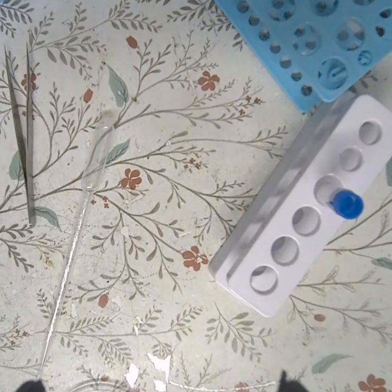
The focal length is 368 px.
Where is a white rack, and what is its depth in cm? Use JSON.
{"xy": [308, 205], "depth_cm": 22.7}
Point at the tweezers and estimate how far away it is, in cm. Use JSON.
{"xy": [21, 144], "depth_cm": 29.1}
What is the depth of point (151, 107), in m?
0.28
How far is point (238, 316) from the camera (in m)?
0.29
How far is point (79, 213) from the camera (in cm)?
29.1
